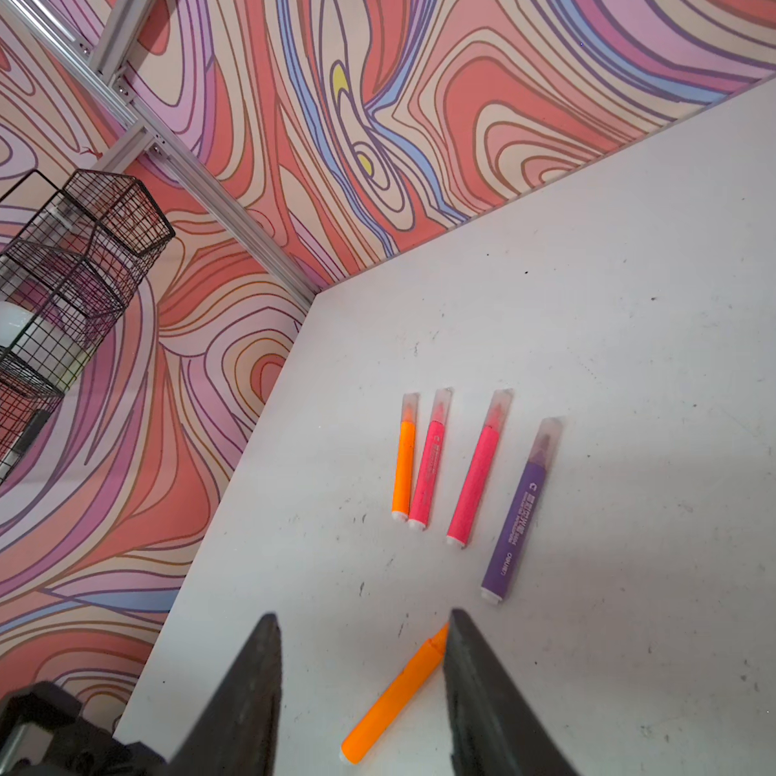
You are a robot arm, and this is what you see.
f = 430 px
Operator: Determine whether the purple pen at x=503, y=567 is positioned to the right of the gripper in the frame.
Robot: yep
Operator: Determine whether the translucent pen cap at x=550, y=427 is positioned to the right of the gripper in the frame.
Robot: yep
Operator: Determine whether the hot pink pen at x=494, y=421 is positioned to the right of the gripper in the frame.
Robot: yep
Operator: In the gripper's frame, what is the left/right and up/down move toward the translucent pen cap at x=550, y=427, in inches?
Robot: 6.0 in right and 3.8 in down
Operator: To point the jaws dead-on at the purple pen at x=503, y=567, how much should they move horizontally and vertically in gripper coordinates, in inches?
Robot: 4.0 in right and 6.2 in down
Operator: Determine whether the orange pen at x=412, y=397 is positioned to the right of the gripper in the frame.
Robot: yep
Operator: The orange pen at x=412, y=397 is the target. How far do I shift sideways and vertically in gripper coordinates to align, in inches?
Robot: 2.2 in right and 5.4 in down
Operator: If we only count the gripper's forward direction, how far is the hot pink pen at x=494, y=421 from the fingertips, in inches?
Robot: around 10.6 in
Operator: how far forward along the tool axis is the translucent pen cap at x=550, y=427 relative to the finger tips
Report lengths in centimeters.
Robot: around 24.0 cm
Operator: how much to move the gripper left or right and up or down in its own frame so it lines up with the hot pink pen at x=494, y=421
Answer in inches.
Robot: 4.6 in right and 4.3 in down
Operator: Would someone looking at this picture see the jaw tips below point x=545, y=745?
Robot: nope
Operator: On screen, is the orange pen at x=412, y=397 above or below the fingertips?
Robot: above
